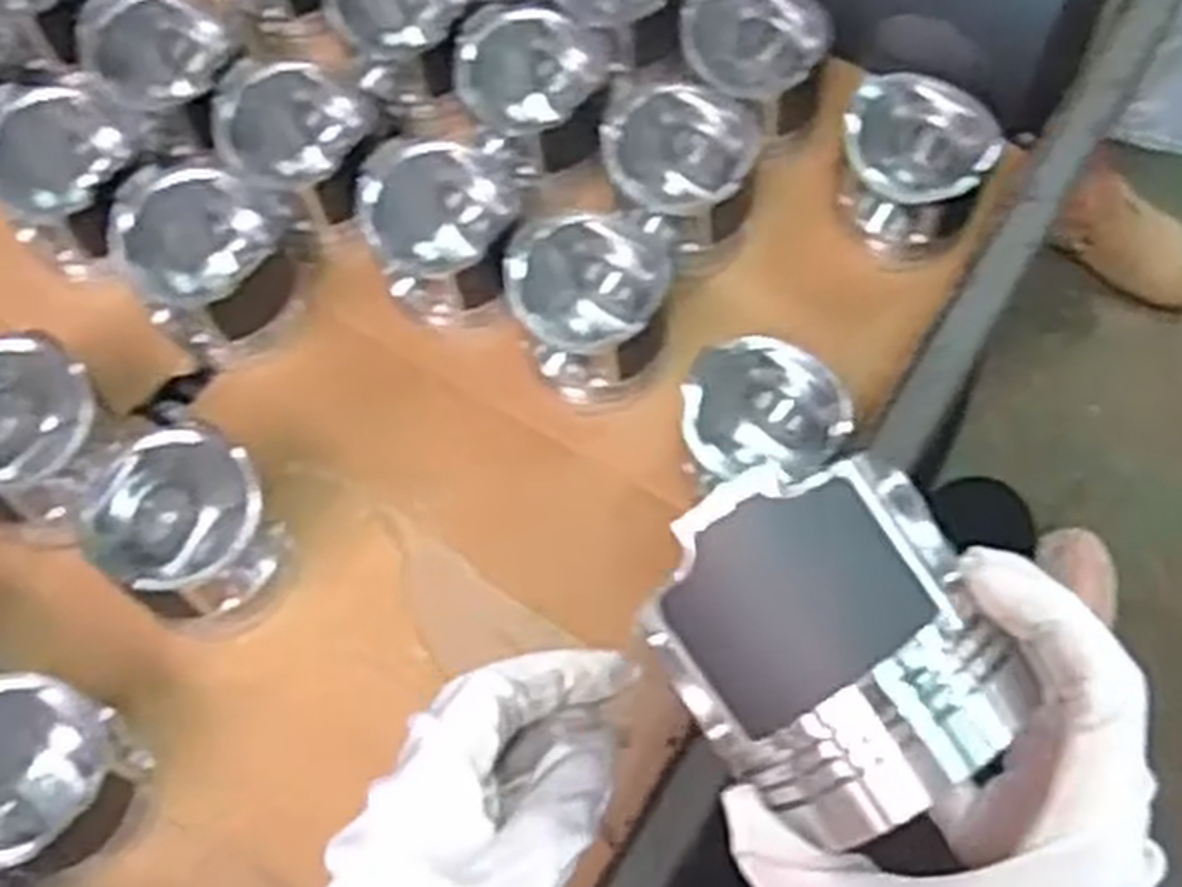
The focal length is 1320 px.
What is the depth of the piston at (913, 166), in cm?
77.0
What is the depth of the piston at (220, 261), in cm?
72.3
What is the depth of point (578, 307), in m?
0.687
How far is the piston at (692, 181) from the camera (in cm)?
76.4
